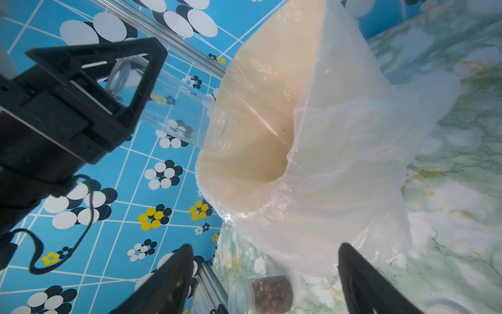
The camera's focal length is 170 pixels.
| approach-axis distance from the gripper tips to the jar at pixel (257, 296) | 11.9 cm |
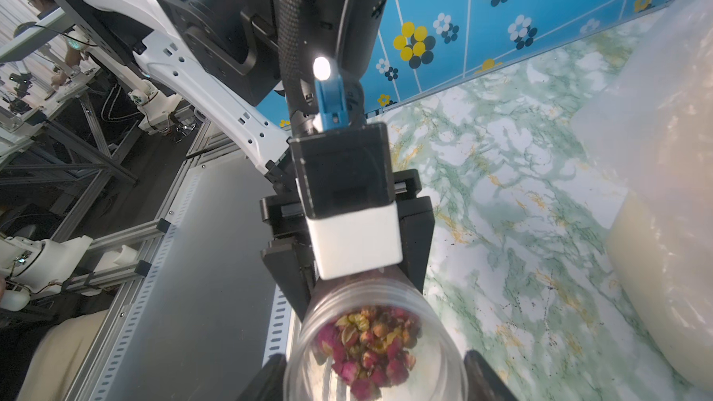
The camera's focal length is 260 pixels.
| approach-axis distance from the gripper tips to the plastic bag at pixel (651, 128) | 9.7 cm |
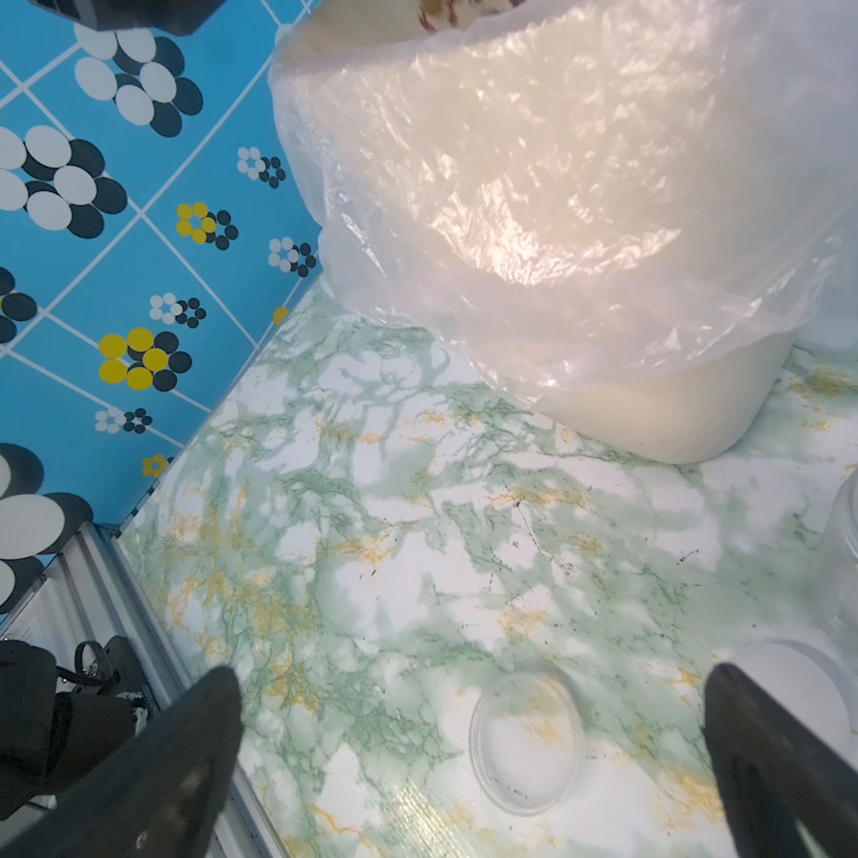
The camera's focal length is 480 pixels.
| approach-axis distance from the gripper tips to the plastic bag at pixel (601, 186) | 7.4 cm |
